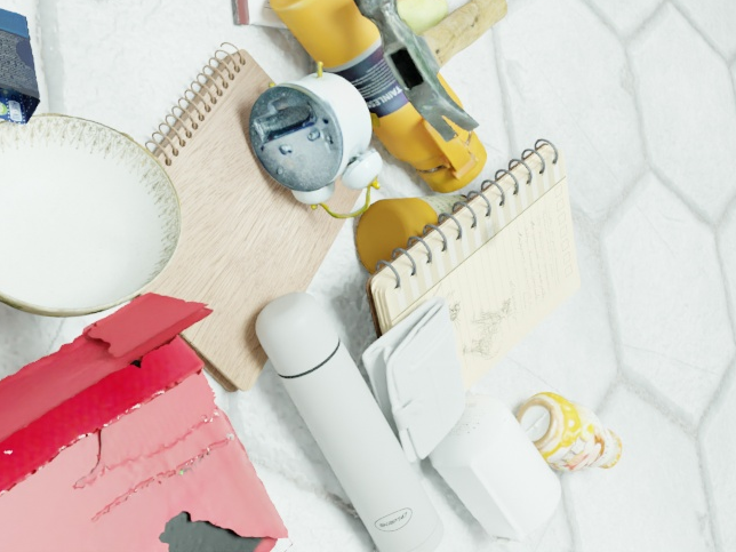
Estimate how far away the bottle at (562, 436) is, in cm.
94.7
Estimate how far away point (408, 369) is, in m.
0.782
